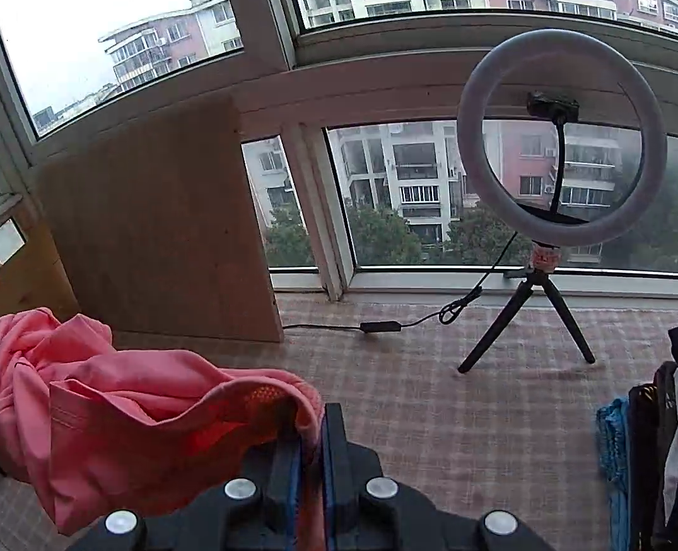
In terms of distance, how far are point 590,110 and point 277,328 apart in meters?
0.580

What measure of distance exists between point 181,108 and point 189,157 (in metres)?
0.076

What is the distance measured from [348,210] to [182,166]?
28.8 cm

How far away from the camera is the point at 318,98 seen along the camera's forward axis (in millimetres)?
479

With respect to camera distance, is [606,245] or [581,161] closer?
[581,161]

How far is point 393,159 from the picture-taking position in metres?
0.597

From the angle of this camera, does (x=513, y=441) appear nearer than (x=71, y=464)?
No

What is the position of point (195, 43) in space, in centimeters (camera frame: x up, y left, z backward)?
(37.2, 21.5, -50.3)

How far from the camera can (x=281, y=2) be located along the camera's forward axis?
444mm

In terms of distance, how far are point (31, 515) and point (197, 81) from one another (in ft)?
2.452

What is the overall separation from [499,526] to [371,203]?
61.7 centimetres

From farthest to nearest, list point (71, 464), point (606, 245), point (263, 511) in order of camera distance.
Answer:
point (606, 245)
point (71, 464)
point (263, 511)

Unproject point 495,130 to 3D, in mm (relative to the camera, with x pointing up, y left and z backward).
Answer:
(203, -218, -483)

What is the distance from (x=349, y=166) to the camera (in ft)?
2.036

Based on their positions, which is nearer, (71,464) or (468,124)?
(71,464)

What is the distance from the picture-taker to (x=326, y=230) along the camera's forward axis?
0.653 metres

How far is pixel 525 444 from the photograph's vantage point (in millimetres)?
411

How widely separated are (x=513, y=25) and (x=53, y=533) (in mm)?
975

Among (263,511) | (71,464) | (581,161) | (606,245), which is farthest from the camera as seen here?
(606,245)

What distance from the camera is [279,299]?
0.736 m

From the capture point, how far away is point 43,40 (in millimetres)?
515

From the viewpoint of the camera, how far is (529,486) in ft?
1.199

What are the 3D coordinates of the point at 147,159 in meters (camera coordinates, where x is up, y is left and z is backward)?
(0.188, 0.294, -0.538)
